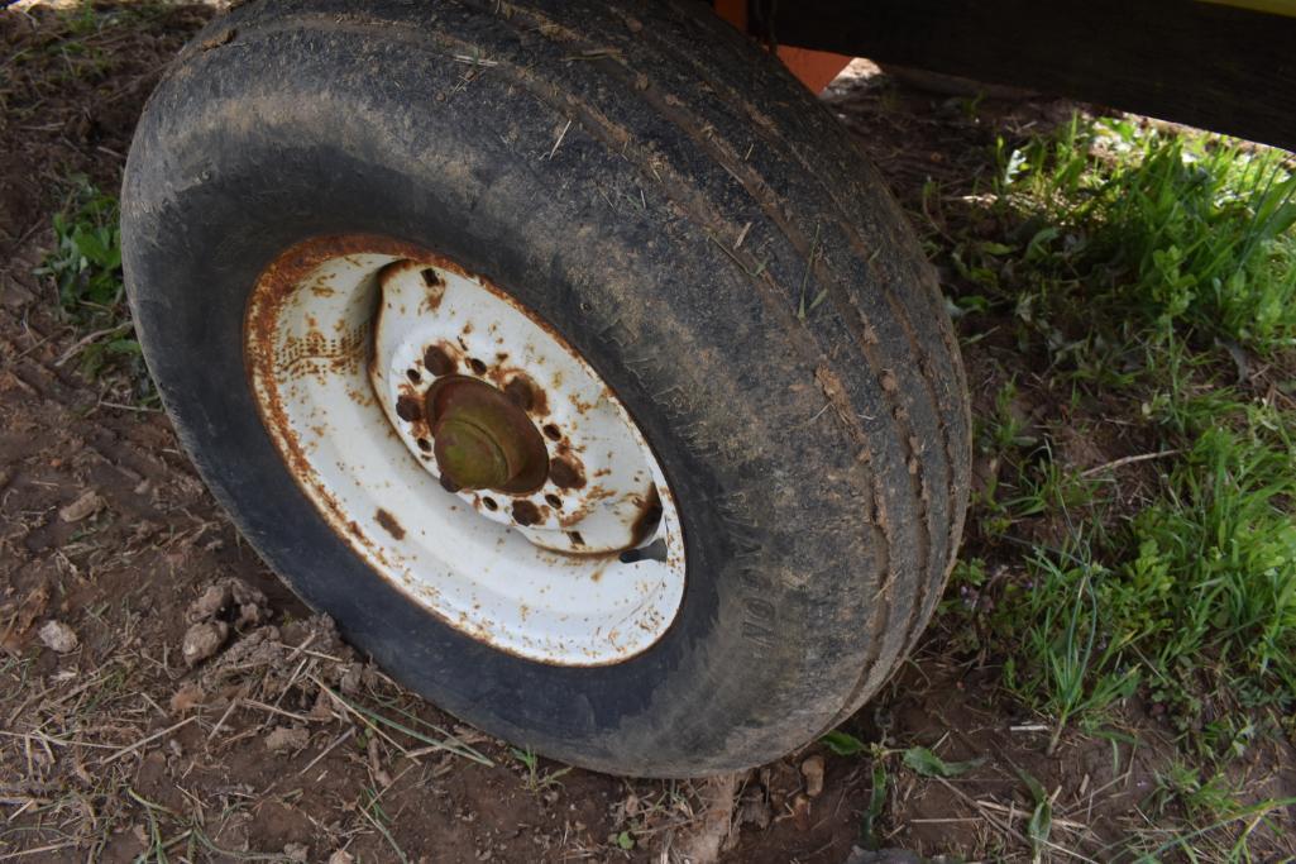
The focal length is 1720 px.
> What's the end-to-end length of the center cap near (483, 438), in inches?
4.1 inches
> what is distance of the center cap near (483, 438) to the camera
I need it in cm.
123.6 centimetres
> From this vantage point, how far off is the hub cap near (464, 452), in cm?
123.9 centimetres
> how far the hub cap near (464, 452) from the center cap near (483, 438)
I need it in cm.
1.8 centimetres
